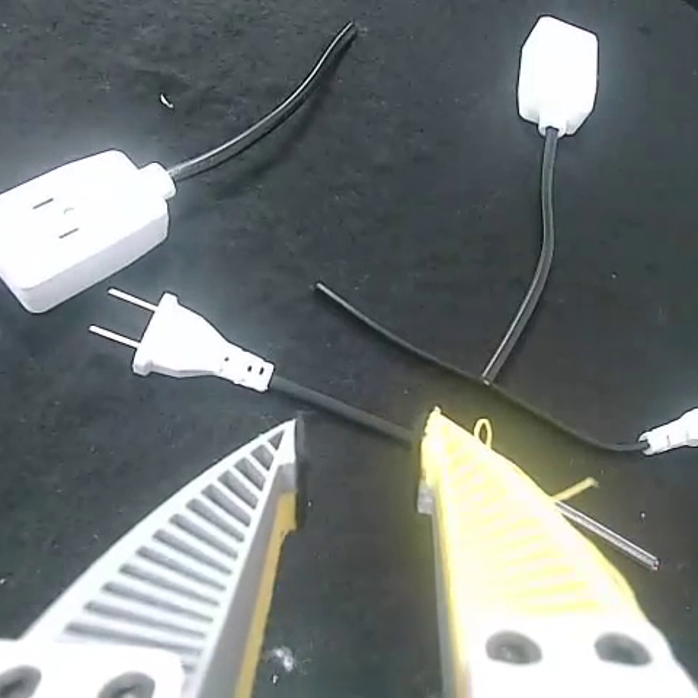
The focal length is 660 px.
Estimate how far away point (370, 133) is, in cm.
26.6
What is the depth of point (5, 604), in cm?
16.4
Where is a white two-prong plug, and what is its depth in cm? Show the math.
Pixel: (178, 345)
Edge pixels: (164, 373), (202, 318)
Size in the image = √((202 − 164)² + (373 − 318)²) = 67 px
True size ≈ 2.0 cm
Depth = focal length × true size / size in the image = 660 × 2.0 / 67 = 19.7 cm
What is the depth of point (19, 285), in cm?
18.5
